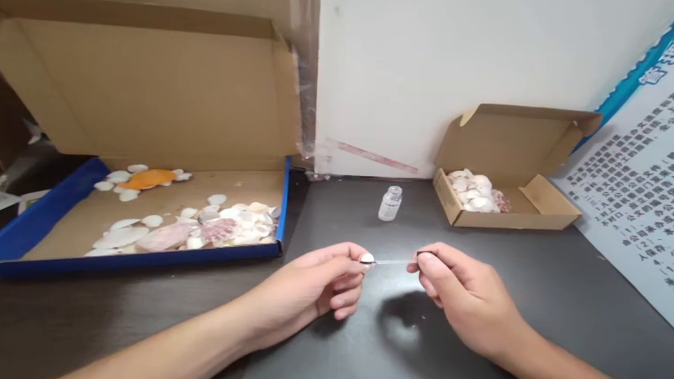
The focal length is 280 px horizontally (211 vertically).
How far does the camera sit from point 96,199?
1.331ft

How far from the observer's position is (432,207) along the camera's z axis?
415mm

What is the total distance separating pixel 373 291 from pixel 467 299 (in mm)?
112

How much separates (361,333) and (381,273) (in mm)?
76

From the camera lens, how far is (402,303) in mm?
282

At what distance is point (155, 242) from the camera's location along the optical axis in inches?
12.35

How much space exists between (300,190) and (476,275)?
0.293 m

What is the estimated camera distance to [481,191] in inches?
13.44

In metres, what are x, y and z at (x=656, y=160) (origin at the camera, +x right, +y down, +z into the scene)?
(0.374, -0.045, 0.285)

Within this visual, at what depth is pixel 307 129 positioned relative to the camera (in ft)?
1.277

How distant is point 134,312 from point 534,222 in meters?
0.473

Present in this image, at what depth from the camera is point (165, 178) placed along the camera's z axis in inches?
17.08

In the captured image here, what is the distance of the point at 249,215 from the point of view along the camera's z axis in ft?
1.152

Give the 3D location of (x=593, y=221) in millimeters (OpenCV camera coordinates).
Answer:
(361, 60, 358)

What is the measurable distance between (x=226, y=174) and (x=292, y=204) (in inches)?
5.56

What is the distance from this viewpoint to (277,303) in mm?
212

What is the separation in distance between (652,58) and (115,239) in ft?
2.258

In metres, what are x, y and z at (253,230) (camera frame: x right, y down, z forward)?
(-0.091, 0.060, 0.324)
